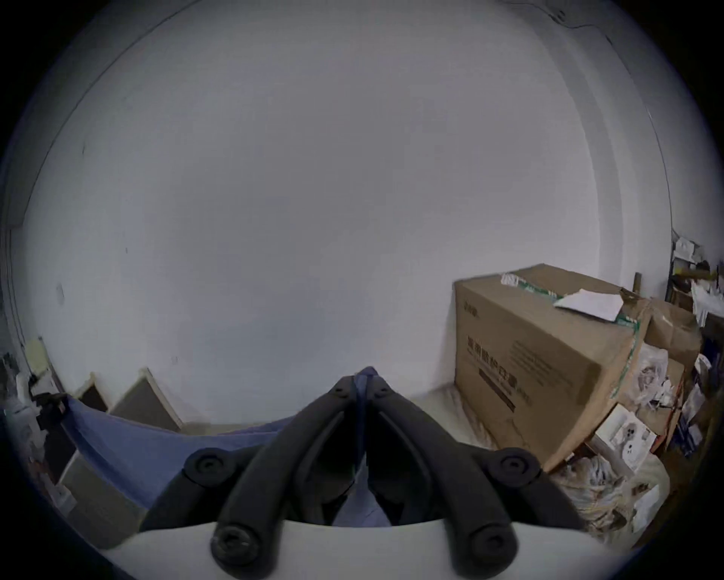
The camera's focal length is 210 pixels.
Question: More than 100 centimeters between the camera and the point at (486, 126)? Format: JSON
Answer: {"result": false}

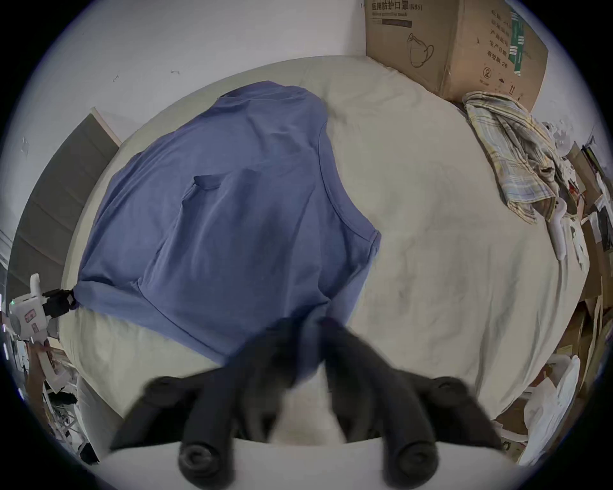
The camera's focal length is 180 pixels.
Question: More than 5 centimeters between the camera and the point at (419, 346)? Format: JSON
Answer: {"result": true}

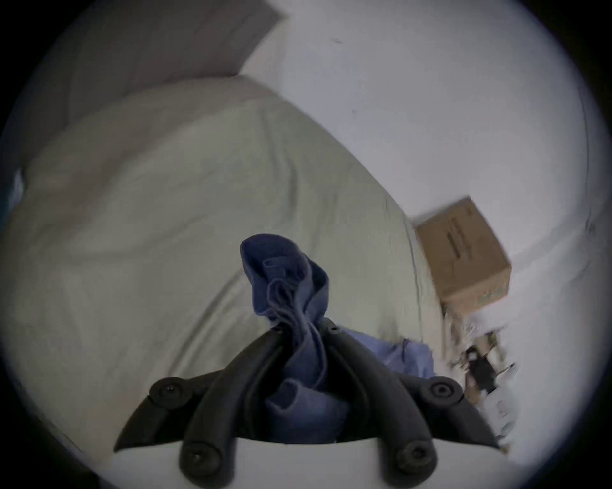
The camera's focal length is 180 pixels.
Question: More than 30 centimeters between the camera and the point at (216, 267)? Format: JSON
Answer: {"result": false}

